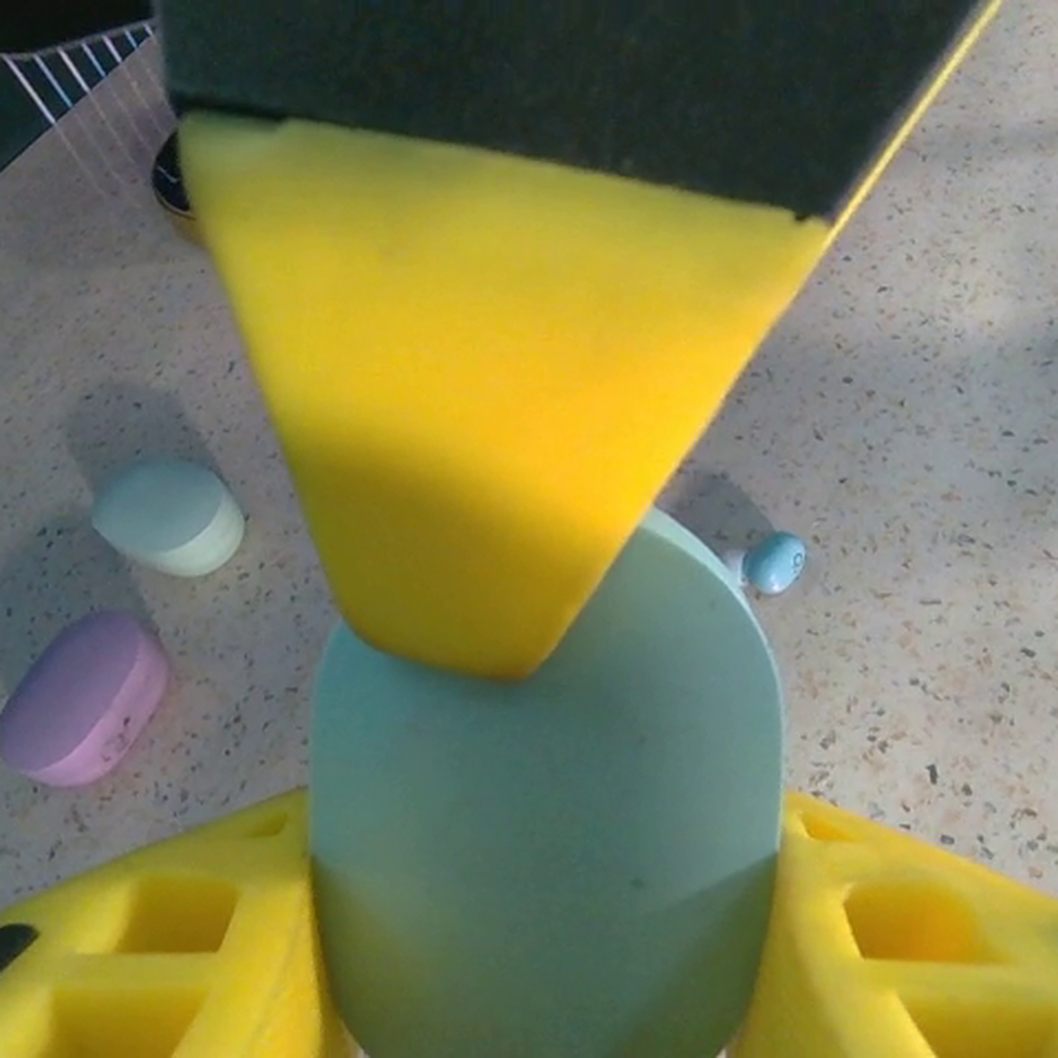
- Does the pale mint case at pixel x=168, y=519 have a width larger than 2.6 cm? Answer yes or no.
- yes
- Which is it for the mint-green charging case at pixel x=541, y=816 to reach the pale mint case at pixel x=168, y=519: farther from the camera, or closer to it?
- farther
- The mint-green charging case at pixel x=541, y=816: which way does the purple case at pixel x=87, y=697 have to move to get there, right or left?
- right
- Which way does the mint-green charging case at pixel x=541, y=816 need to move relative to the camera to reach the purple case at pixel x=87, y=697, farther or closer?
- farther
- Which side of the image would the pale mint case at pixel x=168, y=519 move toward on its way to the mint-green charging case at pixel x=541, y=816, the left or the right?
- right
